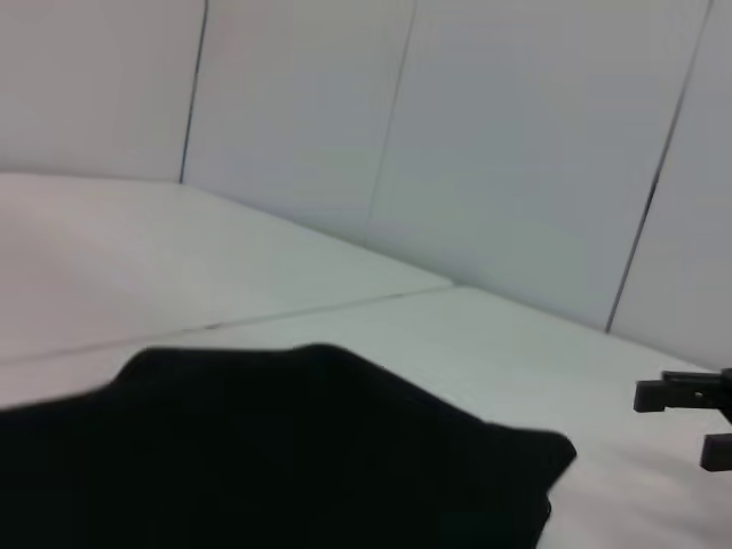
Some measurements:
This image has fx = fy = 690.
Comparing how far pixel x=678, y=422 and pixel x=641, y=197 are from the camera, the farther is pixel x=641, y=197.
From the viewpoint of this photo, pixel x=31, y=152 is 102.3 cm away.
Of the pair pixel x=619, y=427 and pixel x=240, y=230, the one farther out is pixel x=240, y=230.
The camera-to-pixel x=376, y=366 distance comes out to 52.5 cm.
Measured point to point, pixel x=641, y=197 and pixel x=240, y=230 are 52.1 cm apart.
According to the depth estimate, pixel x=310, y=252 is 94.1 cm from the camera.
